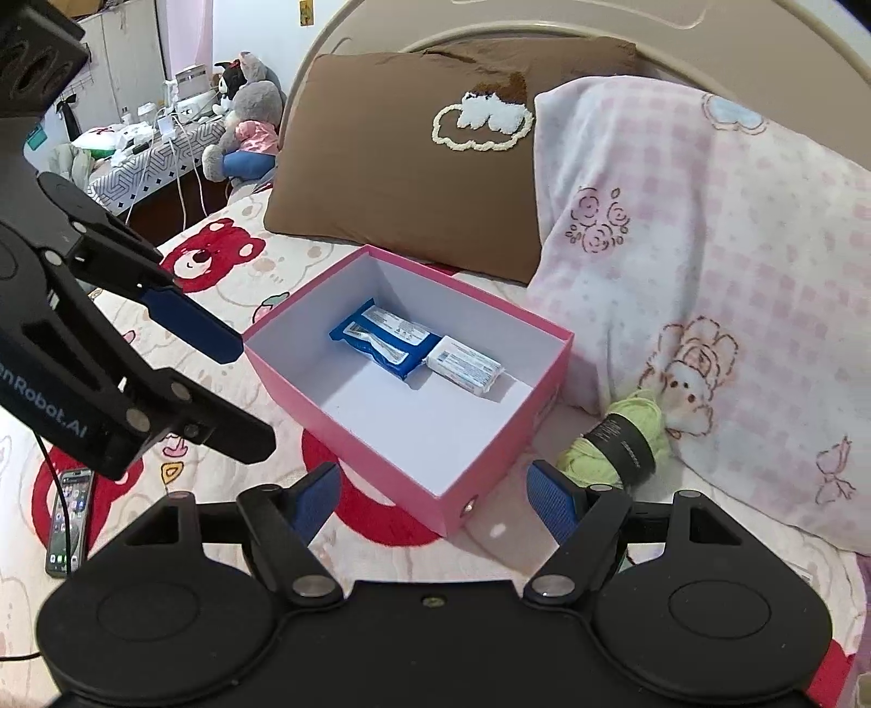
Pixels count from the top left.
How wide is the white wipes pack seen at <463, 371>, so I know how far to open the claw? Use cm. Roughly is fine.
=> 5 centimeters
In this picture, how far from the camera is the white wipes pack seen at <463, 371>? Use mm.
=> 458 millimeters
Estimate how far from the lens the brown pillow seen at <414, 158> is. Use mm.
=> 525 millimeters
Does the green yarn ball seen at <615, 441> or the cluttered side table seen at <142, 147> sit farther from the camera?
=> the cluttered side table
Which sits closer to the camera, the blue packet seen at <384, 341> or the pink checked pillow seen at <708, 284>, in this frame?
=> the pink checked pillow
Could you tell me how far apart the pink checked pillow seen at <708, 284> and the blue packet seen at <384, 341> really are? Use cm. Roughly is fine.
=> 38 centimeters
